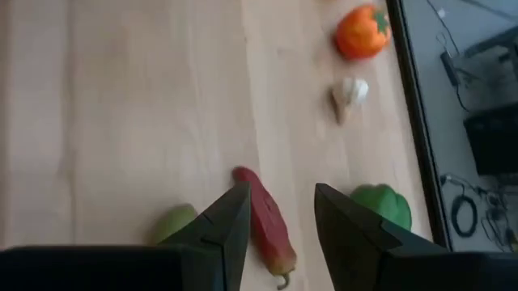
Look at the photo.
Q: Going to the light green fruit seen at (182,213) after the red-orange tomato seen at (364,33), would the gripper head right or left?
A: left
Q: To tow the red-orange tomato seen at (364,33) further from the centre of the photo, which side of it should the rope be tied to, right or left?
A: right
